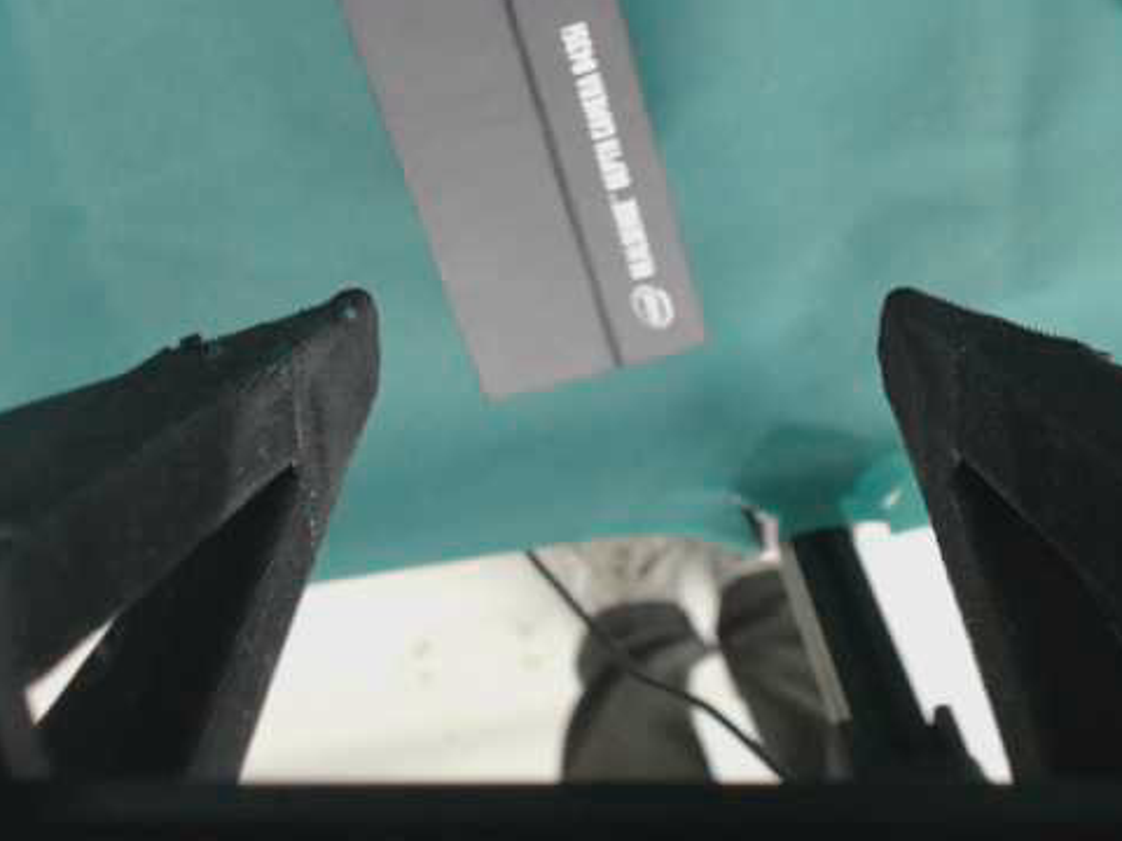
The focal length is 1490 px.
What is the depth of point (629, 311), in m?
0.322
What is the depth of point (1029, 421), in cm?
12.0
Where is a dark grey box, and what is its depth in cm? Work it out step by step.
Position in the image: (485, 38)
Opposite edges: (365, 68), (619, 2)
Size in the image = √((619 − 365)² + (68 − 2)²) = 262 px
Actual size ≈ 5.1 cm
Depth = focal length × actual size / size in the image = 1490 × 5.1 / 262 = 29.0 cm
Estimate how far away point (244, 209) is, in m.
0.408
